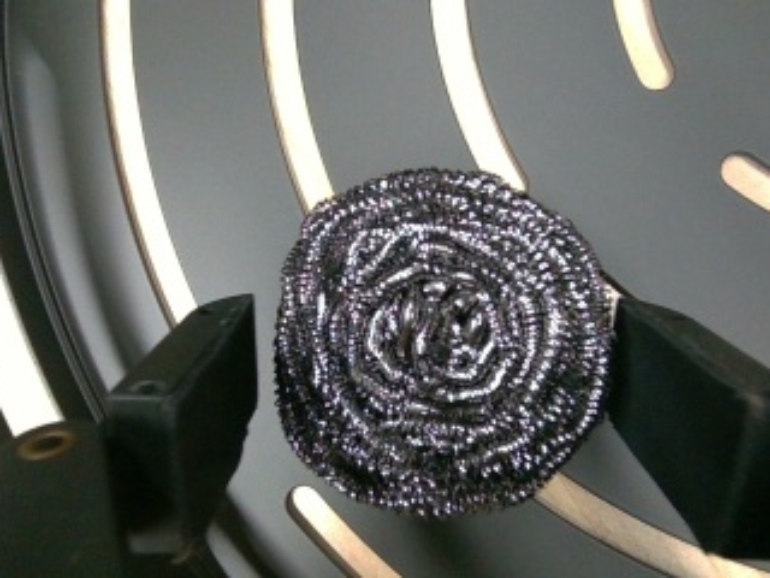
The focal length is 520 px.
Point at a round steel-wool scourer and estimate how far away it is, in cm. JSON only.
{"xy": [441, 343], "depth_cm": 7.0}
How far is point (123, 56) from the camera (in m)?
0.125
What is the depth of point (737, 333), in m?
0.110
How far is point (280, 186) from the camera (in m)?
0.121
